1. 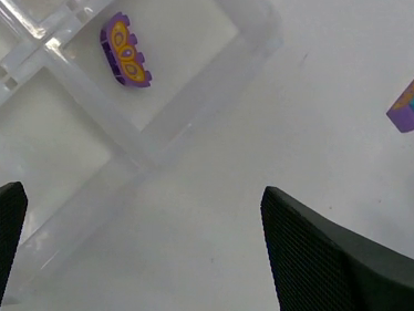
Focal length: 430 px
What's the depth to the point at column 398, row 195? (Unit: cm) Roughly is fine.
51
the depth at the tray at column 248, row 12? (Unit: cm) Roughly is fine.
38
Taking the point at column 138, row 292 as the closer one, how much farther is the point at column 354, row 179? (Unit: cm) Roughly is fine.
7
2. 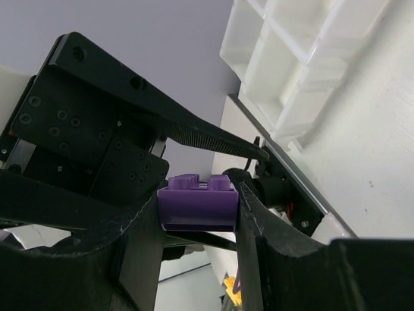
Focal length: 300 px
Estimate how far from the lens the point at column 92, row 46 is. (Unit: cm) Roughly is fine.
15
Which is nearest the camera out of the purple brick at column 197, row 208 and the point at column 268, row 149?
purple brick at column 197, row 208
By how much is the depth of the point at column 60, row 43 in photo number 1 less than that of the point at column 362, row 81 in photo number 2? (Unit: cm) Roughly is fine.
12
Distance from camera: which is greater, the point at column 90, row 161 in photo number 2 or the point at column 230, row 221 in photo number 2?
point at column 90, row 161 in photo number 2
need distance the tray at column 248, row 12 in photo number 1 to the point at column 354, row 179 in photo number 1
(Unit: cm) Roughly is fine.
22
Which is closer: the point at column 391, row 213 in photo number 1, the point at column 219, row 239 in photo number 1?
point at column 219, row 239 in photo number 1
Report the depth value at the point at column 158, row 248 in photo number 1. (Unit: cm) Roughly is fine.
42
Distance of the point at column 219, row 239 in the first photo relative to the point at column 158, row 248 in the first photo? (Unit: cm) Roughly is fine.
6
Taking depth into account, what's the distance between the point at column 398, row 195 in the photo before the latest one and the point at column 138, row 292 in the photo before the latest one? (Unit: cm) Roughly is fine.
31
